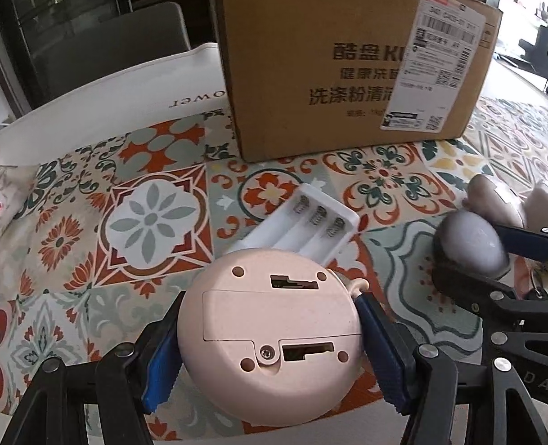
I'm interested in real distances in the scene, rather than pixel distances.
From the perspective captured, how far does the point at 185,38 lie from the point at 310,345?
24.41 inches

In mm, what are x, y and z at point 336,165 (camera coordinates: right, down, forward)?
(51, -46, 217)

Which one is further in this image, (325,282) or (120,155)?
(120,155)

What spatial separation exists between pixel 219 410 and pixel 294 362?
0.237 feet

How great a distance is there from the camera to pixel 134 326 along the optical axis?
0.143 metres

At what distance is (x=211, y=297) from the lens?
0.284 feet

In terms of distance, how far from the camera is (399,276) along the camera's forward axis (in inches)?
6.11

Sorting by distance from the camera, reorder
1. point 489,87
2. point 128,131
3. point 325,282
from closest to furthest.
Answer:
1. point 325,282
2. point 128,131
3. point 489,87

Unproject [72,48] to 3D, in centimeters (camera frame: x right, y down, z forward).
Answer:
(-47.7, -41.3, 42.5)

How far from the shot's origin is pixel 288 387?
0.072 meters

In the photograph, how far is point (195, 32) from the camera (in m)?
2.494

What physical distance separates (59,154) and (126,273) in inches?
9.49

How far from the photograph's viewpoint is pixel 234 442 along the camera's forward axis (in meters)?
0.104

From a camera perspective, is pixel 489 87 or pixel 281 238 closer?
pixel 281 238

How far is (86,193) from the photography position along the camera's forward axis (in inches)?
8.61

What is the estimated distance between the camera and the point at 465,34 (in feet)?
0.450

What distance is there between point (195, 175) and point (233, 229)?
0.068 metres

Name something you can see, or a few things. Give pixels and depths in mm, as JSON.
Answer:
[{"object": "tablecloth", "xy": [153, 226], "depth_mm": 189}, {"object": "pink round toy", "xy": [270, 338], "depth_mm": 82}]
